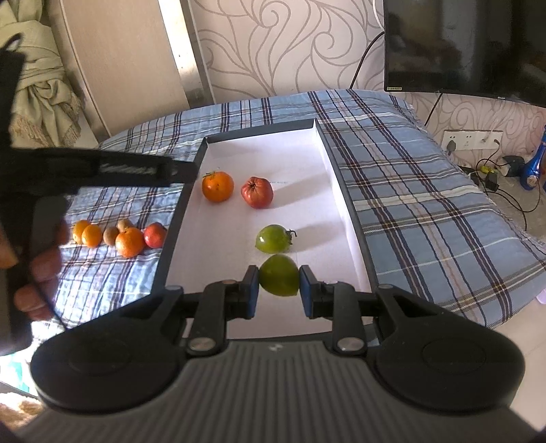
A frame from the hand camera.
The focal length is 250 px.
Operator: Calculate the distance from the green fruit located at (279,279) to the white tray located at (328,164). Write numbers in words.
Robot: twenty centimetres
Operator: Which object has the greater depth, the plaid bed located at (410,191) or the green fruit located at (279,279)?
Robot: the plaid bed
Operator: Depth difference? point (470,134) vs. point (119,137). Write numbers in words.
Robot: twenty centimetres
Operator: Farther one, point (135,144) or the white tray located at (328,164)?
Robot: point (135,144)
Operator: Check which of point (431,293) and point (218,181) is farther from the camera.
Robot: point (218,181)
Operator: Guess how far point (102,246) is from the lens. Write numbers in words.
Robot: twenty-nine centimetres
